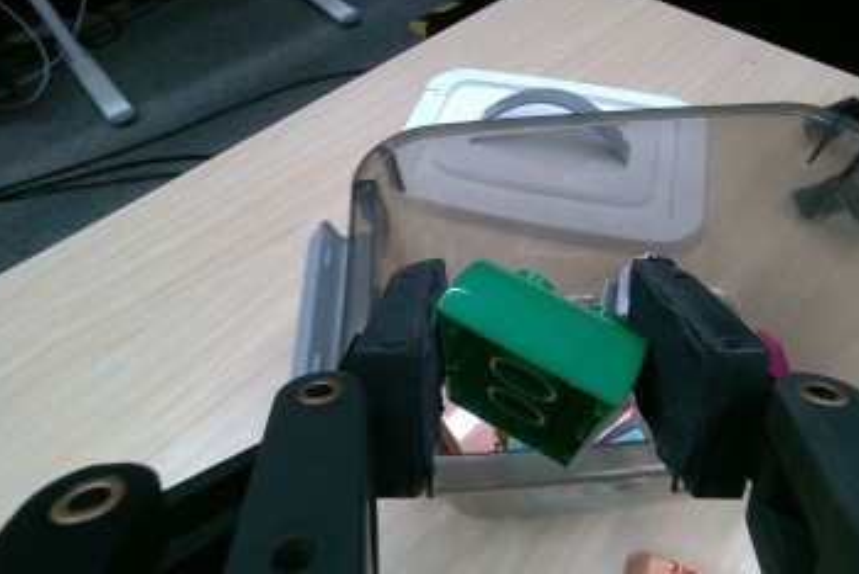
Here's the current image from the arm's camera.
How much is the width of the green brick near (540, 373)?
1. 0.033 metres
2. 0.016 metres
1. 0.033 metres
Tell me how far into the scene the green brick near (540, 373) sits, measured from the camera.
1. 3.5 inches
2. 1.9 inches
1. 3.5 inches
